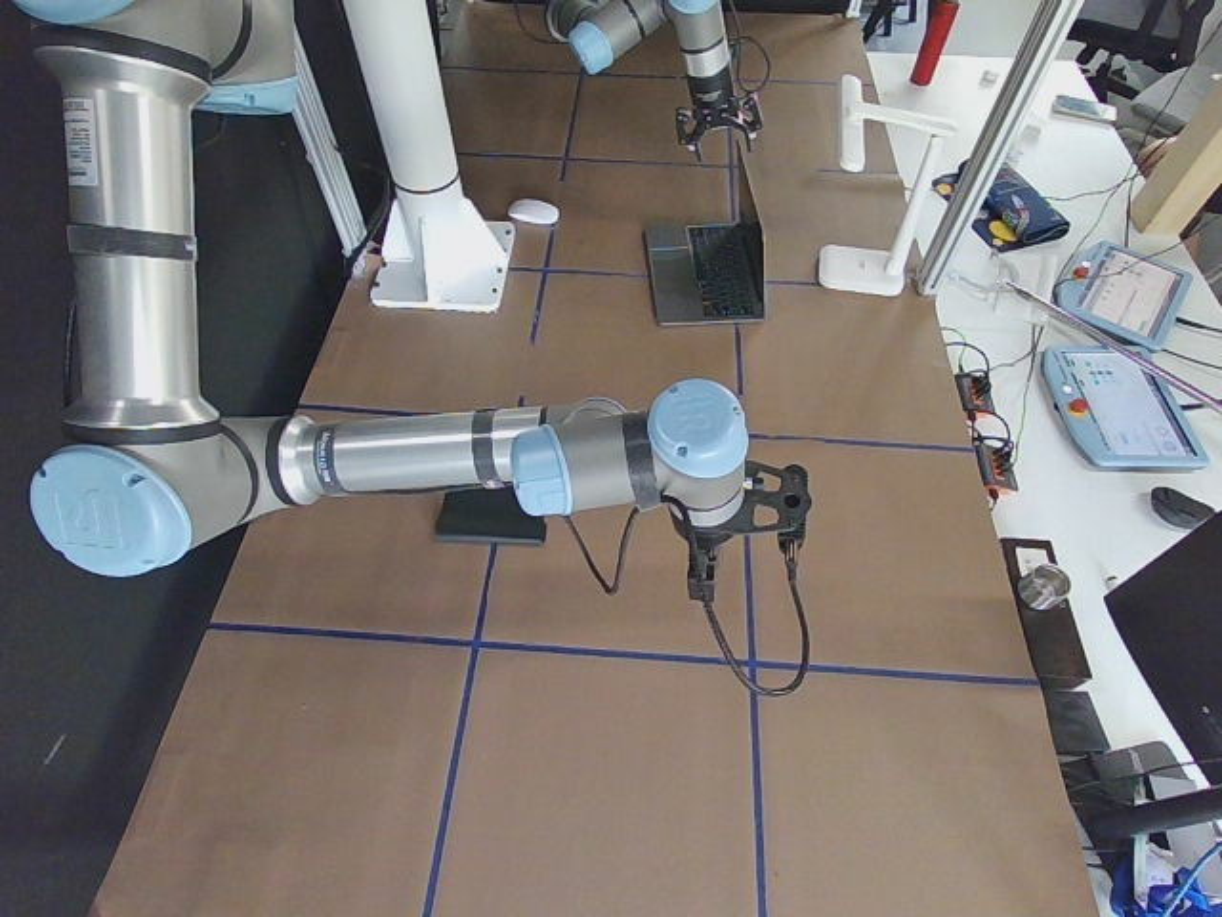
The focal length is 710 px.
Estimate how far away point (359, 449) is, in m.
0.71
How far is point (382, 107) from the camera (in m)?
1.16
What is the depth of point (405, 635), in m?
1.03
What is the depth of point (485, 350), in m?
1.35
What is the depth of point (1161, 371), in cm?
141.3
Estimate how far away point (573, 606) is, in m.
1.06
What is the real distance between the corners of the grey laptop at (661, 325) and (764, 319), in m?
0.20
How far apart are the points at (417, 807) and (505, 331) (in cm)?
83.8
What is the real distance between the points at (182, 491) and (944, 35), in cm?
227.9
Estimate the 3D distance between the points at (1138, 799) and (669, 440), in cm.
95.2
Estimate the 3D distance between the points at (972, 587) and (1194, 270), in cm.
116.6
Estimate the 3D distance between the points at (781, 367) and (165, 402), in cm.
102.4
